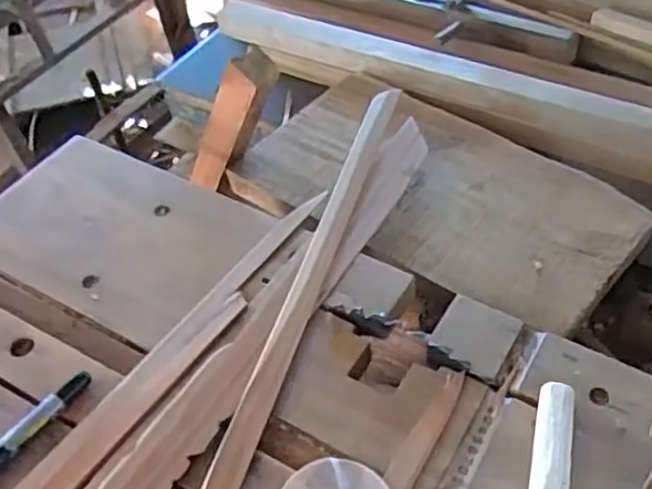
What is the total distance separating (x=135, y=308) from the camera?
723 millimetres

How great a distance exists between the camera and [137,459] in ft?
1.983

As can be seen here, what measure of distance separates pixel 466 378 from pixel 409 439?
7.6 cm

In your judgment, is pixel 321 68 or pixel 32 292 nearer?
pixel 32 292

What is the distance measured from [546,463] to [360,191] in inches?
13.75

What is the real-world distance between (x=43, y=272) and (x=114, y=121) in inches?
40.09

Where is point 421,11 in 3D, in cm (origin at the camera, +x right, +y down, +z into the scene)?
(13.4, -32.8, 99.8)

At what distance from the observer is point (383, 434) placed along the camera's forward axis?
0.596 meters

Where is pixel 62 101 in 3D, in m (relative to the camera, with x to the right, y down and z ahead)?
(-0.697, -0.384, 2.017)

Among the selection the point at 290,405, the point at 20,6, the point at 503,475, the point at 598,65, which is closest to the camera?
the point at 503,475

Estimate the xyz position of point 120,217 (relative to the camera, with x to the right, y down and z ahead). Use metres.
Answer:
(-0.215, -0.029, 0.791)

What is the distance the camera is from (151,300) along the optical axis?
28.55 inches

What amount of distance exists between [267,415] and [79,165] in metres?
0.386

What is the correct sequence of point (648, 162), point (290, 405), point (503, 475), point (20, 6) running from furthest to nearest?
point (20, 6) > point (648, 162) > point (290, 405) > point (503, 475)

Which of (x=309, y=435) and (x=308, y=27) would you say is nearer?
(x=309, y=435)

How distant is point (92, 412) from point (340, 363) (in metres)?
0.214

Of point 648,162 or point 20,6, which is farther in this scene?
point 20,6

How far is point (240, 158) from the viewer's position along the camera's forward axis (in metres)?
0.870

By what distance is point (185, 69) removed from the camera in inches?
41.53

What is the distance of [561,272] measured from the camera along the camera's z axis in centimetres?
70.8

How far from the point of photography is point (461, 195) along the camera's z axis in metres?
0.794

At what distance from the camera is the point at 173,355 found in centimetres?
66.7

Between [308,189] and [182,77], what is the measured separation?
13.27 inches
